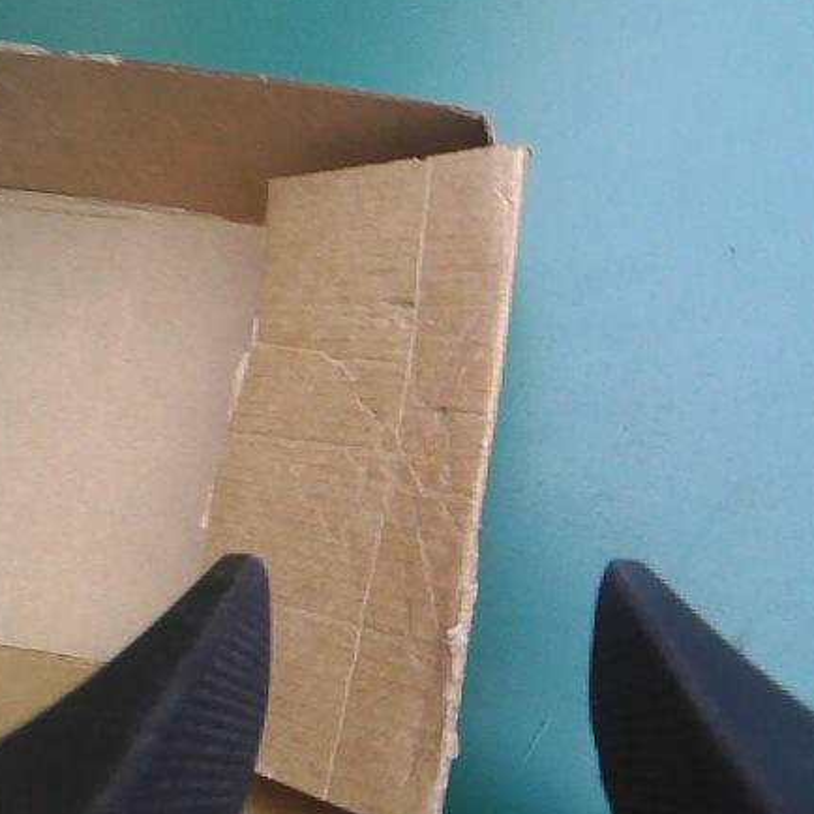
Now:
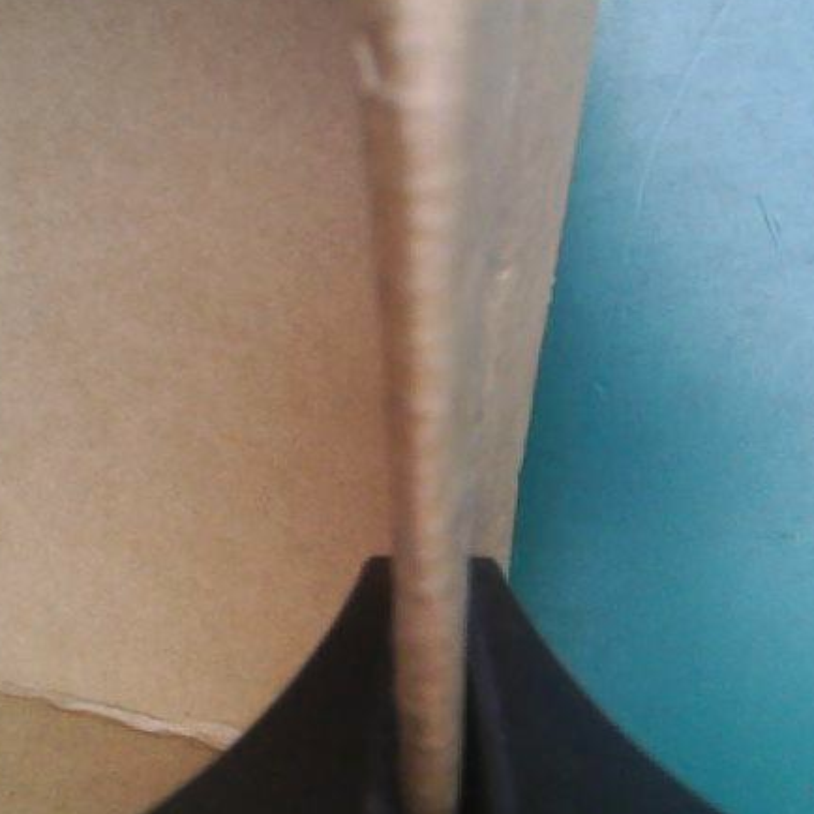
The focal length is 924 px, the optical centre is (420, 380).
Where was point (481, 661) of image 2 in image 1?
on the gripper
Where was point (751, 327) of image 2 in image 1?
hidden
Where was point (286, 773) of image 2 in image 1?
on the gripper
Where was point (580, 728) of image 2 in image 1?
on the gripper
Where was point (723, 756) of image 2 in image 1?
out of view
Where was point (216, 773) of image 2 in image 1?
on the gripper
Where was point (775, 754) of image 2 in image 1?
out of view
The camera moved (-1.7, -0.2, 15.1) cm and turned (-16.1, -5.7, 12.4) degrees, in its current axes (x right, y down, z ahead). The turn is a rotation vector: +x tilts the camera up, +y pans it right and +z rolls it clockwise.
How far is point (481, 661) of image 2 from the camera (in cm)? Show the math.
In image 1: it moves with the camera, so can't triangulate
Depth ~ 9.2 cm
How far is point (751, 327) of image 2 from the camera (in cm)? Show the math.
In image 1: hidden, so can't triangulate
Depth ~ 19.4 cm
